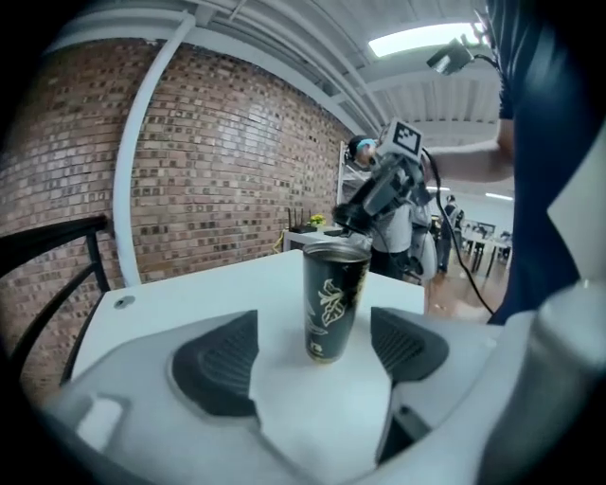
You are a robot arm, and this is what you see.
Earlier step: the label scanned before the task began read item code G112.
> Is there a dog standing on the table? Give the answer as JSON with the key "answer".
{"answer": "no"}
> Not the length, the width: how wide is the cup @ [333, 301] in centimetres?
7.5 centimeters
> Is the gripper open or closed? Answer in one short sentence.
The gripper is open.
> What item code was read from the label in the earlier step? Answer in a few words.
Item code G112
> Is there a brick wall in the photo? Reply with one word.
Yes
